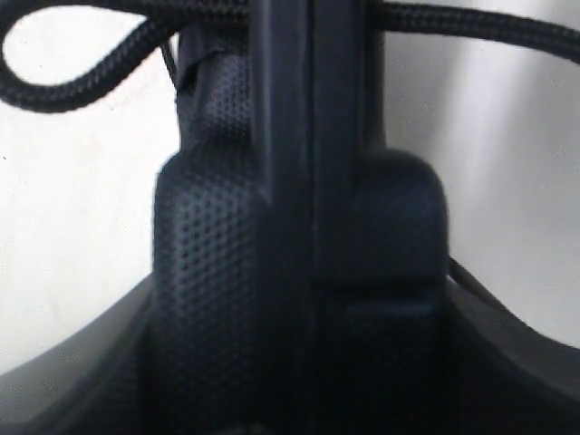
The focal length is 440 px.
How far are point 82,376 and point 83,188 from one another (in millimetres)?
321

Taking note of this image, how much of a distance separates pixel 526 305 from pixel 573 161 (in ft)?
0.259

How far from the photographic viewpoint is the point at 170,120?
0.329 meters

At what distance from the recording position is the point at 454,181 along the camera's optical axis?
0.252 metres

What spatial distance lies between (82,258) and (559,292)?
33.6 centimetres

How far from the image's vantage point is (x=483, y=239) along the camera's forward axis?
0.248 metres

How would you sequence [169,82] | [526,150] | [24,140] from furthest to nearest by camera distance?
1. [24,140]
2. [169,82]
3. [526,150]

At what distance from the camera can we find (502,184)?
244mm

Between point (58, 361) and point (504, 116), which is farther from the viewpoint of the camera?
point (504, 116)

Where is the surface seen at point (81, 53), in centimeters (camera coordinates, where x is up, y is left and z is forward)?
(11.5, 16.6, 36.1)

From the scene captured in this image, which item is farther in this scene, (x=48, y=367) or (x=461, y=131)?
(x=461, y=131)

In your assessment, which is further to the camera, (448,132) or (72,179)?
(72,179)

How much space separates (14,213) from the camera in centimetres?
39.4

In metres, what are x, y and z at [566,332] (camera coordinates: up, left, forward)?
(-0.070, -0.144, 0.232)

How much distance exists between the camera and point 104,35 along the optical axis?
0.352 meters

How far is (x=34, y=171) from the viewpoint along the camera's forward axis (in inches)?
15.11

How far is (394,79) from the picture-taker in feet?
0.870

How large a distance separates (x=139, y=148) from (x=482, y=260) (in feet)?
0.823

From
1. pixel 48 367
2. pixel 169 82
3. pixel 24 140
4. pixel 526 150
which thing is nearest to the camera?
pixel 48 367

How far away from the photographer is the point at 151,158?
338 millimetres

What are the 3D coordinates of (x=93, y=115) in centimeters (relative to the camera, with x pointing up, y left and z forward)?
(6.5, 15.5, 35.8)

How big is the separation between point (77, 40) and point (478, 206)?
325mm

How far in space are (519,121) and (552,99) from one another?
0.019m
